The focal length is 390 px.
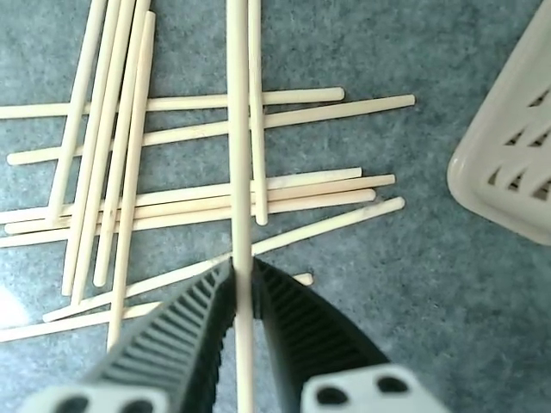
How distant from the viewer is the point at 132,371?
8.1 centimetres

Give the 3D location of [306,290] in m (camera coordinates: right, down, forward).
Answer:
(0.009, 0.024, 0.113)

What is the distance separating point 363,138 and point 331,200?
0.032m

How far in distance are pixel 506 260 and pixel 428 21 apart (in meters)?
0.115

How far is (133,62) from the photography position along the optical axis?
17.4 cm

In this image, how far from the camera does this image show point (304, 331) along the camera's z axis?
95 mm

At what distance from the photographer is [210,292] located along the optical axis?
0.110 metres

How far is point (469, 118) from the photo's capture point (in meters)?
0.175

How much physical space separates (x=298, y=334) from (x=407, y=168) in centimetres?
11.3

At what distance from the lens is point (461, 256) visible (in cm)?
18.6

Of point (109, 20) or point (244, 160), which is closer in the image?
point (244, 160)

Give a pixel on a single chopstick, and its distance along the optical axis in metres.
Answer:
[238,172], 0.122 metres

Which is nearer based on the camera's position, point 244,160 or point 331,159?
point 244,160

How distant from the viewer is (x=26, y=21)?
178mm

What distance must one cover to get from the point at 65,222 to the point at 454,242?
18.8 centimetres

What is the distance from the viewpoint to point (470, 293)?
0.618 ft

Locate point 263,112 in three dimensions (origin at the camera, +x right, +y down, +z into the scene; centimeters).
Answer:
(-0.5, -4.4, 17.9)

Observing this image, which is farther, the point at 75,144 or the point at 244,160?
the point at 75,144
